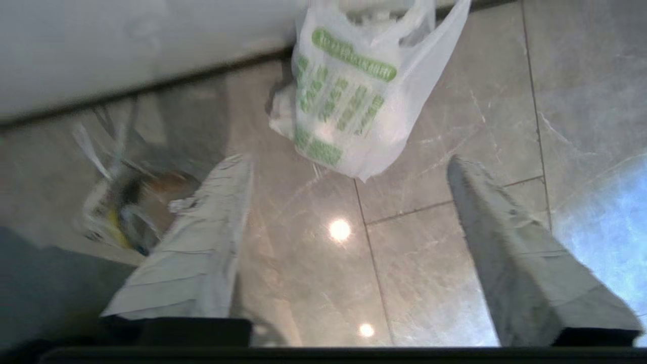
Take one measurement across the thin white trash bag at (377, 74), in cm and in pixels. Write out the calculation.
Actual size ≈ 22.1 cm
Edges: (297, 39), (428, 96)
Size in pixels = √((428 - 297)² + (96 - 39)²) = 143 px
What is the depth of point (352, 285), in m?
0.72
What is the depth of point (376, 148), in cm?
56.0
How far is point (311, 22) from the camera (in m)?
0.43
